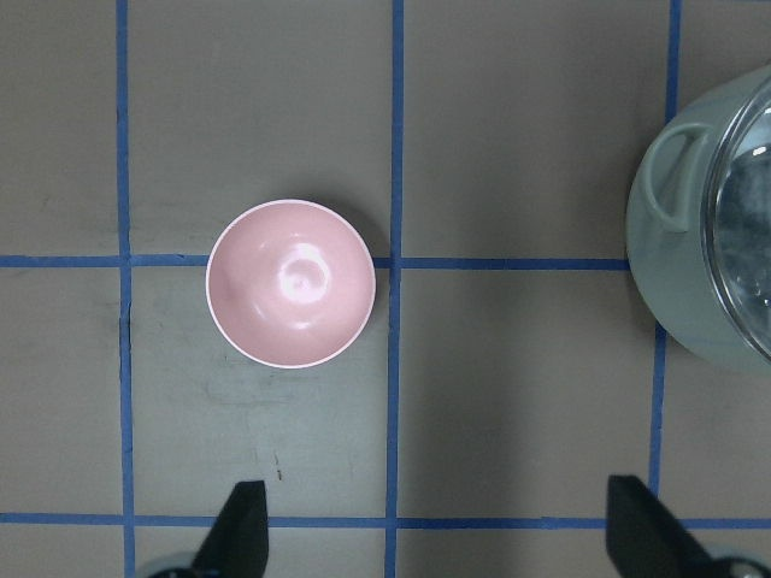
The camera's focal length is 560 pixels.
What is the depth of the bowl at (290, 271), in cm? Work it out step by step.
True size ≈ 13.5 cm
Edges: (206, 284), (375, 284)
Size in the image = 375 − 206 = 169 px
Distance = focal length × true size ÷ size in the image = 560 × 13.5 ÷ 169 = 44.7 cm
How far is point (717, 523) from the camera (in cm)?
51.2
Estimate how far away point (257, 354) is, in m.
0.450
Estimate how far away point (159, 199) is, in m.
0.492
